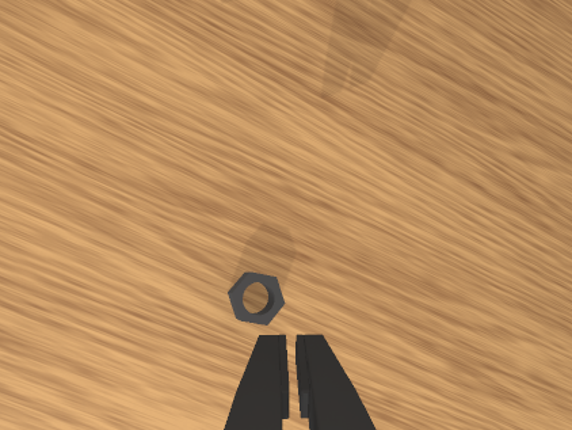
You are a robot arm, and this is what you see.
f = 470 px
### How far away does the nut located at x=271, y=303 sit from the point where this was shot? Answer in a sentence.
The nut located at x=271, y=303 is at a depth of 0.192m.

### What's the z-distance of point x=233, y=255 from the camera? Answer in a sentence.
From the look of it, point x=233, y=255 is 0.197m from the camera.

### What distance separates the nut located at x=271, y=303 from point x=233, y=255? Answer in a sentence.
As the crow flies, the nut located at x=271, y=303 to point x=233, y=255 is 0.025m.

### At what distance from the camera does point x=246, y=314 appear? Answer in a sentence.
Measured from the camera, point x=246, y=314 is 0.185m away.

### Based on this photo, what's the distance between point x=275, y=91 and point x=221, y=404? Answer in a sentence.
The real-world distance between point x=275, y=91 and point x=221, y=404 is approximately 0.134m.

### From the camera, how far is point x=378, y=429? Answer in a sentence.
The range from the camera to point x=378, y=429 is 0.206m.

